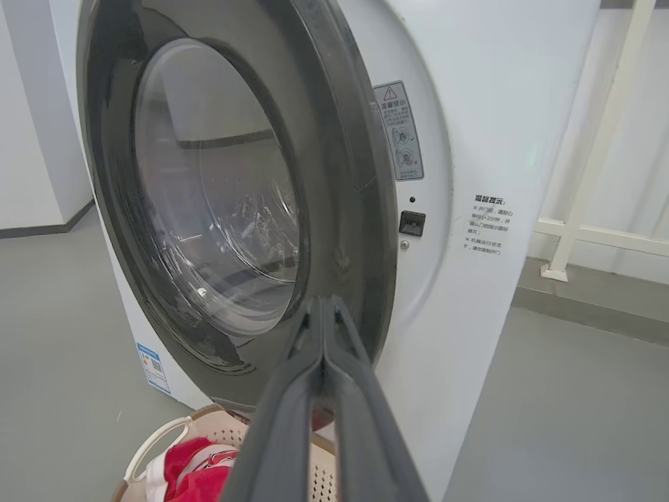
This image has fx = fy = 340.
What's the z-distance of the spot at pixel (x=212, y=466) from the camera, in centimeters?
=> 45.8 centimeters
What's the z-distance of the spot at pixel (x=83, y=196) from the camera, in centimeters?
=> 180.8 centimeters
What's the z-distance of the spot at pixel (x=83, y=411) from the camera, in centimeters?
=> 65.6 centimeters
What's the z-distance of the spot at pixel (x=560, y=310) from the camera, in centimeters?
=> 106.1 centimeters
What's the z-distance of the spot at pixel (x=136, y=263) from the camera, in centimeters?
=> 48.0 centimeters
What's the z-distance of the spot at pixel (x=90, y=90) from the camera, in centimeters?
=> 39.2 centimeters
